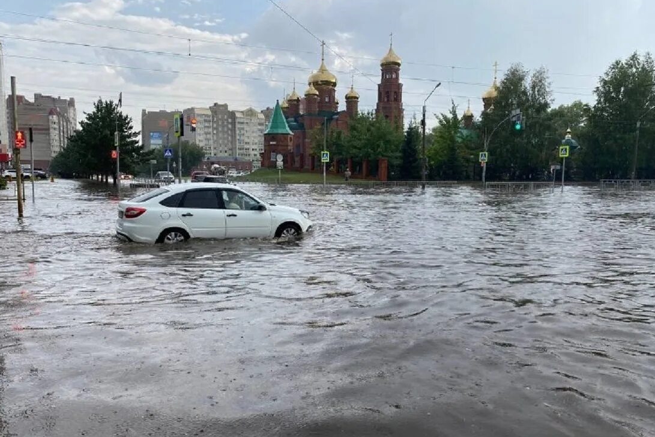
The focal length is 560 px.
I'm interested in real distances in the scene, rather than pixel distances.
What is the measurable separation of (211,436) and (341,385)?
4.29ft

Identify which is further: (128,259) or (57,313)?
(128,259)

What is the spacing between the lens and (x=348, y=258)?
11.3 meters

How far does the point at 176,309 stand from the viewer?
717cm

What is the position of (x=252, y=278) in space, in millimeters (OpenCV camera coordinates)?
(-1219, 974, 9107)

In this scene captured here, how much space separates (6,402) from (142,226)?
808 cm

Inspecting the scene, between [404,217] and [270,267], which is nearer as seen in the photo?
[270,267]

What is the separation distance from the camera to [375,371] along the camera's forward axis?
16.6ft

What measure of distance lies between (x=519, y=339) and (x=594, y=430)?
2.08 meters

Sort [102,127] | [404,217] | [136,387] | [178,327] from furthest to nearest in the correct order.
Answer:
[102,127] > [404,217] > [178,327] > [136,387]

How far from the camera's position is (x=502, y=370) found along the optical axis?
5141 mm

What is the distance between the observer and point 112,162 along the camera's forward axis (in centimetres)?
5497

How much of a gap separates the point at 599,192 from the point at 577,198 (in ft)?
35.0

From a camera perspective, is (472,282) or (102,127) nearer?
(472,282)

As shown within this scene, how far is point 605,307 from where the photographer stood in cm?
758

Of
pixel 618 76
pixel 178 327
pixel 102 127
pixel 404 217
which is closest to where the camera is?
pixel 178 327

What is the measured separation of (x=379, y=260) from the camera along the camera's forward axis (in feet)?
36.3

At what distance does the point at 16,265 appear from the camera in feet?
33.6

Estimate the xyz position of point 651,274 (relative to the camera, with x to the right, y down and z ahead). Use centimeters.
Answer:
(565, 98, 994)

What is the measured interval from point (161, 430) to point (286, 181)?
66.1m

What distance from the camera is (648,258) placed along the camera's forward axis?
38.5 feet

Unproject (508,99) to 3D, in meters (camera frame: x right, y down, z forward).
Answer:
(23.61, -15.49, 73.71)

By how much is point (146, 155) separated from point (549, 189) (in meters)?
38.6
